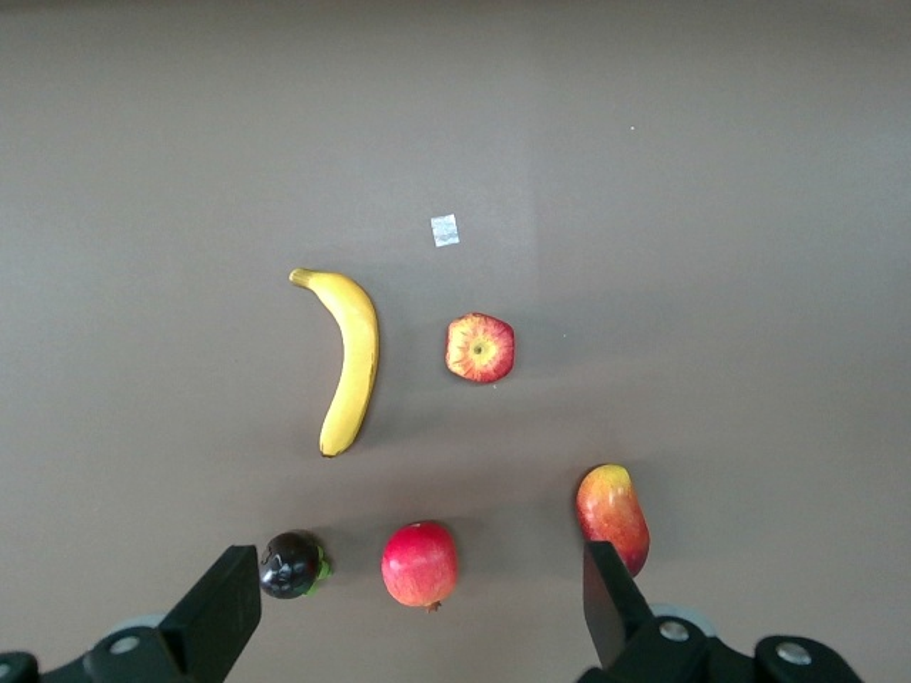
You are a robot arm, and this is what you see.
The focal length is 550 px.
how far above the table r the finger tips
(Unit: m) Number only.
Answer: 0.410
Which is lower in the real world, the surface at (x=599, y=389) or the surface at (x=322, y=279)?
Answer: surface at (x=599, y=389)
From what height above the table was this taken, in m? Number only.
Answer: 0.568
